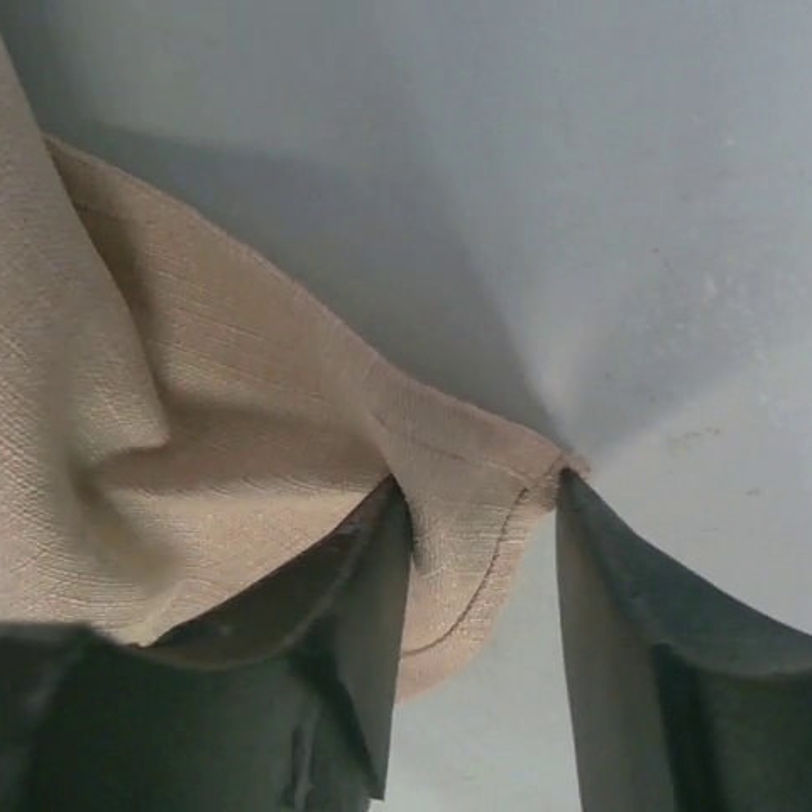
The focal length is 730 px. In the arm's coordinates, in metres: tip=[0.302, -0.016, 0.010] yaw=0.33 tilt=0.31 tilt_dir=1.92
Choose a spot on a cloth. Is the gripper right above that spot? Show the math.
Cloth: pixel (87, 422)
Going straight down, the gripper lands at: (482, 488)
Error right in the picture ≈ -0.070 m
Error up in the picture ≈ 0.023 m
Picture right, in the arm's axes = (cos(yaw), sin(yaw)) = (cos(0.33), sin(0.33)) = (0.946, 0.324)
Picture up, in the arm's axes = (-sin(yaw), cos(yaw)) = (-0.324, 0.946)
Move = error right * picture right + error up * picture up = -0.070 * (0.946, 0.324) + 0.023 * (-0.324, 0.946) = (-0.074, -0.001) m
New position = tip + move = (0.302, -0.016) + (-0.074, -0.001) = (0.228, -0.017) m
Distance to move = sqrt((-0.074)^2 + (-0.001)^2) = 0.074 m
Lined up (within 0.02 m)? 0.074 >= 0.02, so no
